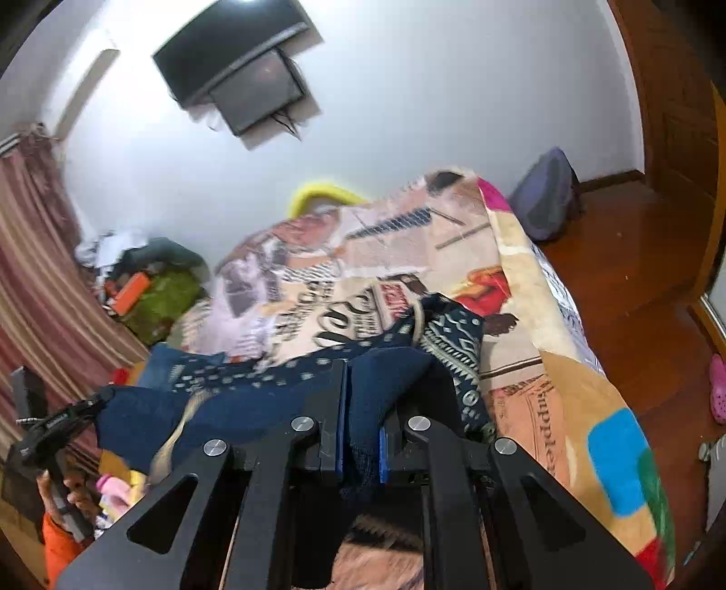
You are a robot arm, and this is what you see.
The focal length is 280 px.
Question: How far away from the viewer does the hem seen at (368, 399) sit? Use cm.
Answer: 9.1

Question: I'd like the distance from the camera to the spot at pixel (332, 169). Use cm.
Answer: 127.8

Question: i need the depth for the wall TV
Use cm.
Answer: 85.6

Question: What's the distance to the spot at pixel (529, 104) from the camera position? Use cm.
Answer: 93.3

